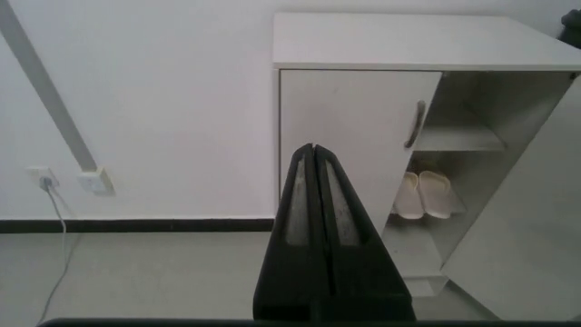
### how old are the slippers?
can't tell from a photo

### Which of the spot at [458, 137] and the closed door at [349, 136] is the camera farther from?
spot at [458, 137]

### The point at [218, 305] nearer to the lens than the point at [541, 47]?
Nope

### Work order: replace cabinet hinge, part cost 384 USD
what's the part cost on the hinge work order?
The part cost is 384 USD.

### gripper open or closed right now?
It looks closed, with the fingers together.

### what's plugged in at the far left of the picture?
a white cord

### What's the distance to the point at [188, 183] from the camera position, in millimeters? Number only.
941

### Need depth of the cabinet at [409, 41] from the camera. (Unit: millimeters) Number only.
488

